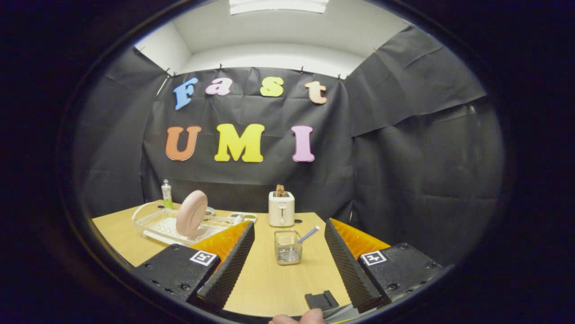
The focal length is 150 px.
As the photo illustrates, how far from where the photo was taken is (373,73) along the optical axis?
73.5 centimetres

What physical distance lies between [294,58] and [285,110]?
85.6cm

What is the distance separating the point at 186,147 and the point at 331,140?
1144mm

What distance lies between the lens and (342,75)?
1.22m

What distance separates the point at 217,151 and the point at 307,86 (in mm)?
994

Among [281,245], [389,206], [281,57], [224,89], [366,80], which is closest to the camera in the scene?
[281,245]

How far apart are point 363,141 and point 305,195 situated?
2.089 ft

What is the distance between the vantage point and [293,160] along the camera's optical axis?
1051 millimetres

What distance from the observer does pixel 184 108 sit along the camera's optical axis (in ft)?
2.90

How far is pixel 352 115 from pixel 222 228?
1.29 m

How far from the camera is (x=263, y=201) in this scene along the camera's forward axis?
974 millimetres

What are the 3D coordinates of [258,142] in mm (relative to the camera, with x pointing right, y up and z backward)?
(-241, 193, -1011)

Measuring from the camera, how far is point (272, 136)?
1.04 metres

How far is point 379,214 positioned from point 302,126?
0.91m

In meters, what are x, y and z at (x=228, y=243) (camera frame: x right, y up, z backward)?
(-0.051, -0.072, -0.093)

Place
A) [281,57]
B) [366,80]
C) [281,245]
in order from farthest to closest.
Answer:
[281,57] > [366,80] > [281,245]

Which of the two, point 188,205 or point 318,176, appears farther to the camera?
point 318,176

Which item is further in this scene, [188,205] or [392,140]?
[392,140]

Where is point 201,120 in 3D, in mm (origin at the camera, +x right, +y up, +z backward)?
(-706, 410, -924)

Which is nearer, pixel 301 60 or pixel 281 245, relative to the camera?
pixel 281 245

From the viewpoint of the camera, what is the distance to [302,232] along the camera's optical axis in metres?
0.57

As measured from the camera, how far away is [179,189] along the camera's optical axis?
32.94 inches

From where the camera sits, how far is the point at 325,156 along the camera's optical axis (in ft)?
3.63
